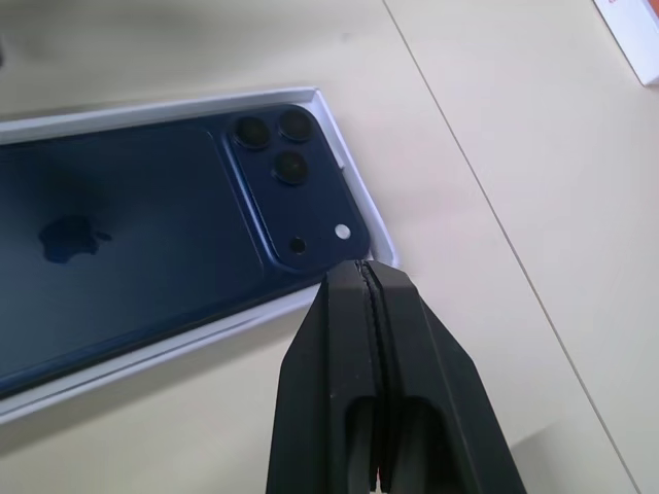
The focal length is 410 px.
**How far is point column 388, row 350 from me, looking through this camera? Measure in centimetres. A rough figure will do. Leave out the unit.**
6

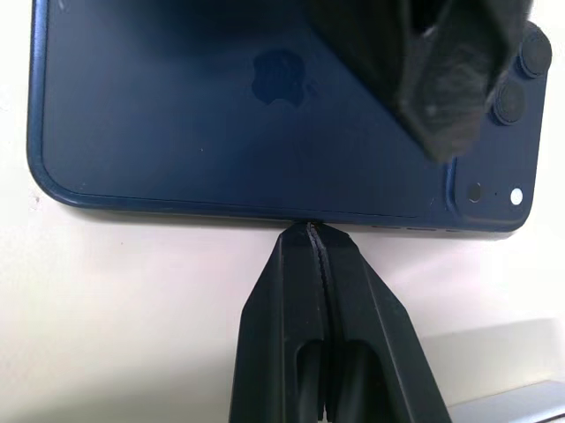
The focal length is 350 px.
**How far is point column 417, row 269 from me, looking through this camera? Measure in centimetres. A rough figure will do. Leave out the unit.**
13

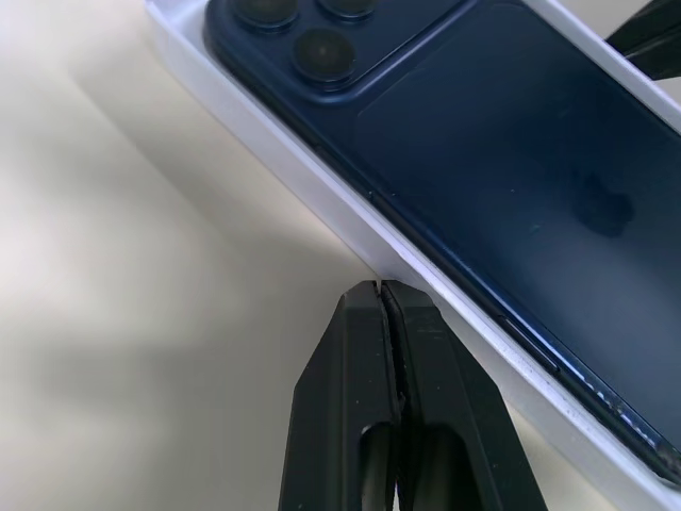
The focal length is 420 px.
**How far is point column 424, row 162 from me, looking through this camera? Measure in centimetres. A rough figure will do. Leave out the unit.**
9

